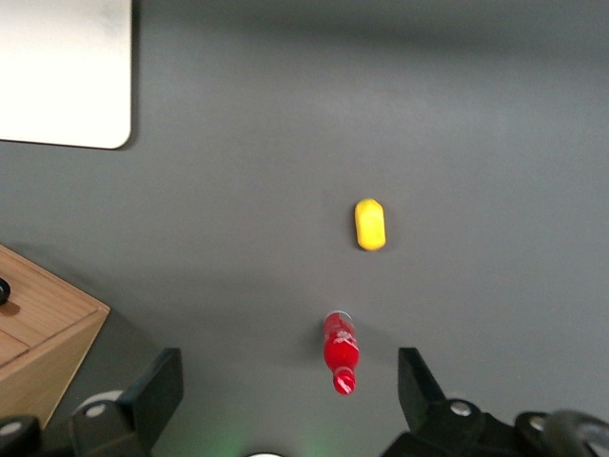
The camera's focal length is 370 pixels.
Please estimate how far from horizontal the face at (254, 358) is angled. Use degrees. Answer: 0
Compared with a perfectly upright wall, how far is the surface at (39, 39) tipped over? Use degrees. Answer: 90
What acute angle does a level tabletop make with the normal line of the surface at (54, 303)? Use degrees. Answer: 0
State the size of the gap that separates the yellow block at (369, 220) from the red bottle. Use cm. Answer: 12
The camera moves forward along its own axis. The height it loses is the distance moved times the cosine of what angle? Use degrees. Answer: 9
